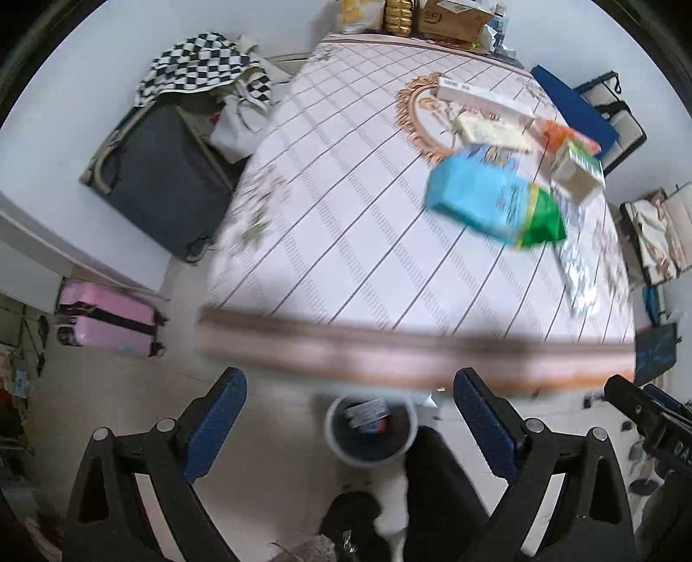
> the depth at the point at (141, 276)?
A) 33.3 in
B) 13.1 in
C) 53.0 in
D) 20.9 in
A
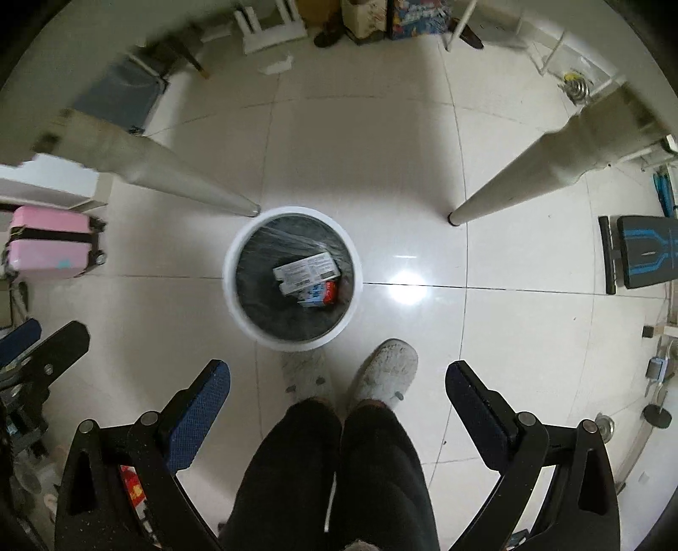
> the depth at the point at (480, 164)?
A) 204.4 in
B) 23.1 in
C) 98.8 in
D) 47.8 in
B
